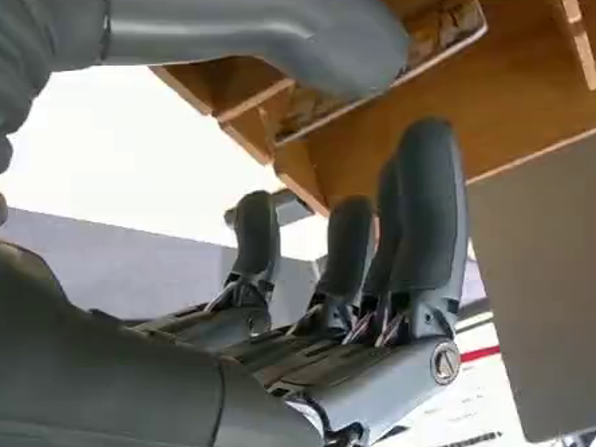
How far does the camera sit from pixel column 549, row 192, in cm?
35.5 centimeters.
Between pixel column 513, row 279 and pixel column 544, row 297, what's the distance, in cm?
2.4 centimeters.
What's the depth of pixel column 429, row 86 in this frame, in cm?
20.3 centimeters.
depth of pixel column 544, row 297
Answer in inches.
13.0 inches.
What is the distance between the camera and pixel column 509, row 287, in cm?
34.6 centimeters.
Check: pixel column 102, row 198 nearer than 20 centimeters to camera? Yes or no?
No.
